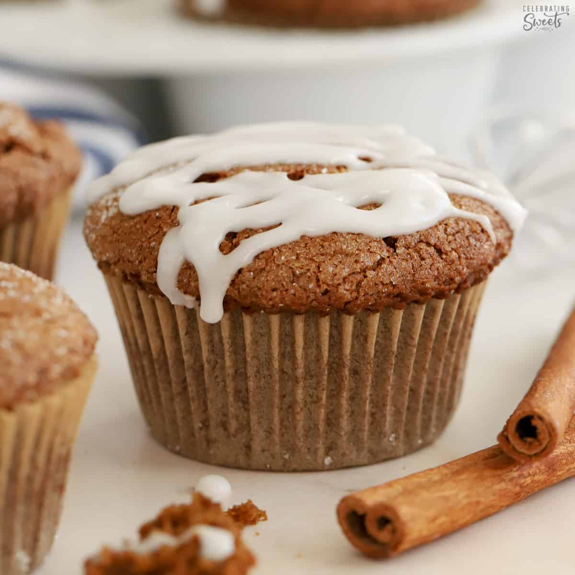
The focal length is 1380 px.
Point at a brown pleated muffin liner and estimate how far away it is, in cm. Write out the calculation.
Location: (295, 378)
Endpoints: (134, 378), (459, 381)
Size in pixels = √((459 - 134)² + (381 - 378)²) = 325 px
Real size ≈ 5.9 cm
Distance = focal length × real size / size in pixels = 1380 × 5.9 / 325 = 25.1 cm
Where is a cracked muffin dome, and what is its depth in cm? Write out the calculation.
Location: (311, 258)
Endpoints: (90, 247), (498, 261)
Size in pixels = √((498 - 90)² + (261 - 247)²) = 408 px
Real size ≈ 7.1 cm
Distance = focal length × real size / size in pixels = 1380 × 7.1 / 408 = 24.0 cm
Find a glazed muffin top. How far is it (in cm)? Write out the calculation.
Location: (298, 219)
Endpoints: (88, 219), (523, 219)
Size in pixels = 523 - 88 = 435 px
Real size ≈ 7.7 cm
Distance = focal length × real size / size in pixels = 1380 × 7.7 / 435 = 24.4 cm
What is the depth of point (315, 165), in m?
0.26
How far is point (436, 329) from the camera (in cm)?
25.2
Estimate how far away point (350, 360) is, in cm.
24.7
